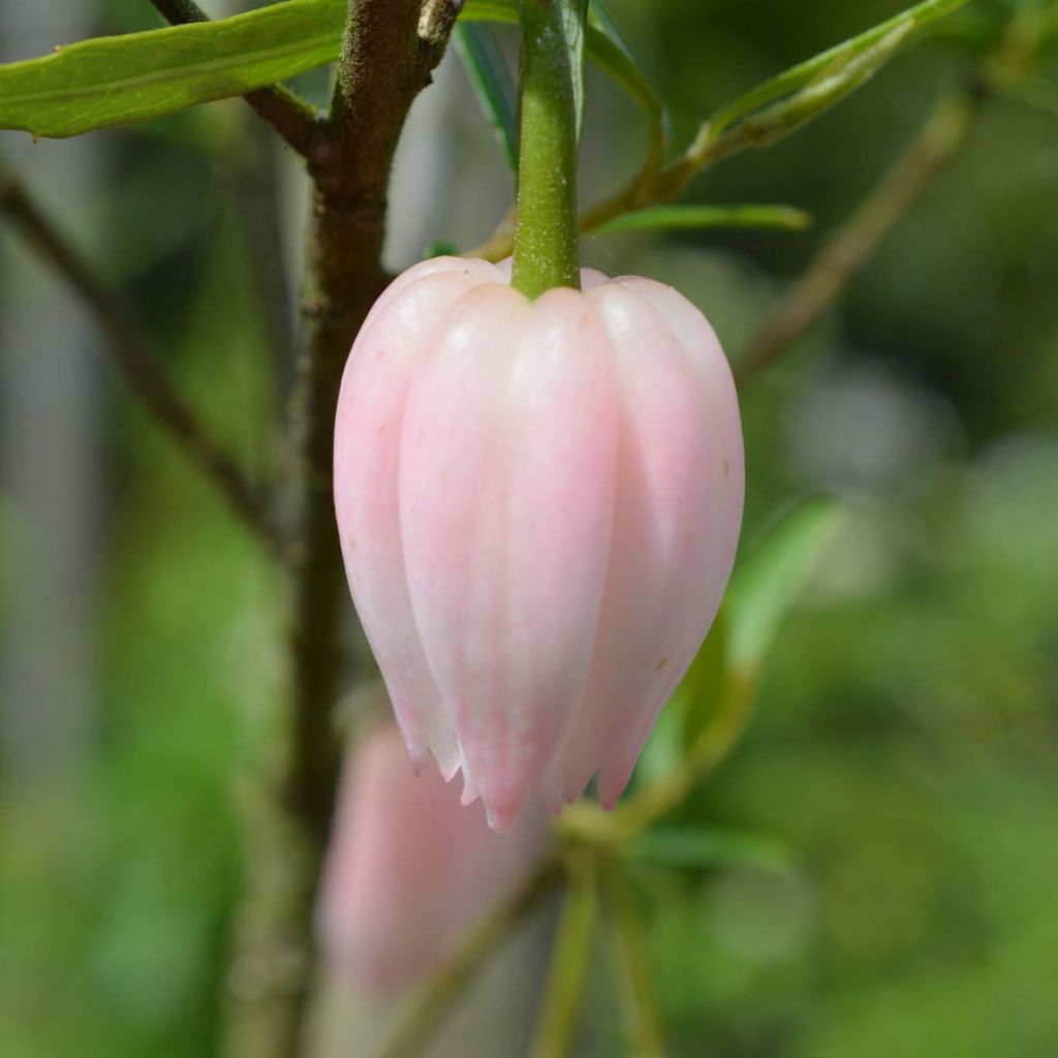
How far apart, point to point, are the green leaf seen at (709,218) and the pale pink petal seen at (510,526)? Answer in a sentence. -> Going straight from the green leaf seen at (709,218) to the pale pink petal seen at (510,526) covers 3.6 centimeters.
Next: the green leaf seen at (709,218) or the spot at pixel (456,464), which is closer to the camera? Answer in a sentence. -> Between the green leaf seen at (709,218) and the spot at pixel (456,464), the lens is nearest to the spot at pixel (456,464).
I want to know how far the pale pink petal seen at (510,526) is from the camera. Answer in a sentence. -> From the lens, the pale pink petal seen at (510,526) is about 8.1 centimeters away.
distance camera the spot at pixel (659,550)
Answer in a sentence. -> The distance from the camera to the spot at pixel (659,550) is 8.3 centimeters.
